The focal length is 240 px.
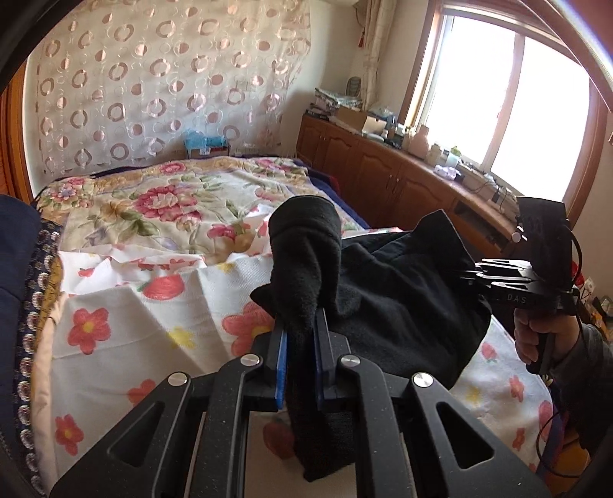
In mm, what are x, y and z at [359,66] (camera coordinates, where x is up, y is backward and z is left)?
(1661, -1512, -504)

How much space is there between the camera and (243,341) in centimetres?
18.9

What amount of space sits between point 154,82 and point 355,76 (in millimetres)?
1628

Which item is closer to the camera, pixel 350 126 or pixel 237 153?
pixel 350 126

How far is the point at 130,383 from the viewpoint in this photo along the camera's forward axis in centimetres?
13.0

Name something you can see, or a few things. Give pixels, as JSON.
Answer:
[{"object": "black garment", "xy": [402, 291]}]

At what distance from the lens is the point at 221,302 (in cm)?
21.3

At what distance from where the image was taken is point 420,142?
1.287m

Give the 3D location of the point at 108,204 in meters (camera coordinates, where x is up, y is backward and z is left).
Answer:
(0.203, -0.660, 0.725)

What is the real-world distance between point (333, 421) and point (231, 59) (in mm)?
1910

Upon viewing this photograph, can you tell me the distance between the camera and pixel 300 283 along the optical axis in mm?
116

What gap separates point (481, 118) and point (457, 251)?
61.25 inches

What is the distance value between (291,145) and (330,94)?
583 mm

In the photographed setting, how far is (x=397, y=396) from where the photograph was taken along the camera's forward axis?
0.063 m

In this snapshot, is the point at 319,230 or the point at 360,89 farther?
the point at 360,89

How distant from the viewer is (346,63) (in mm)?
1561

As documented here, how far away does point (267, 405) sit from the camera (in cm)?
6.5
